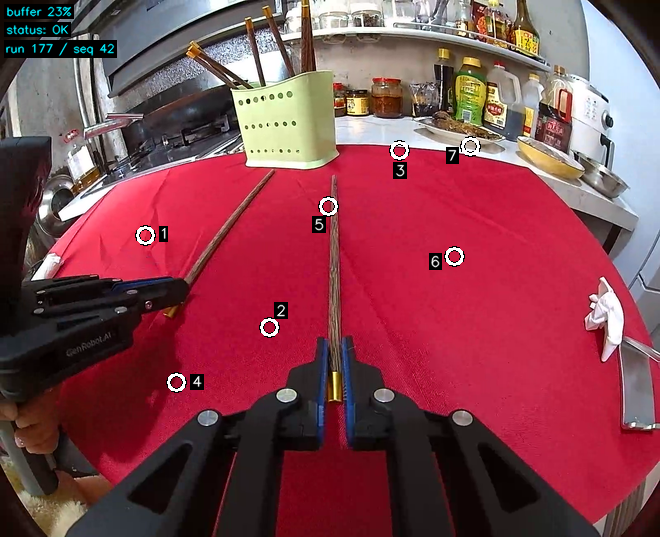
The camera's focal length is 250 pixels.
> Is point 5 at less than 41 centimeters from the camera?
yes
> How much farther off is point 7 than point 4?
roughly 29.2 centimeters
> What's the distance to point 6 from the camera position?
roughly 17.9 centimeters
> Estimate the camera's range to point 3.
roughly 36.0 centimeters
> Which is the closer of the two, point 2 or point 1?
point 2
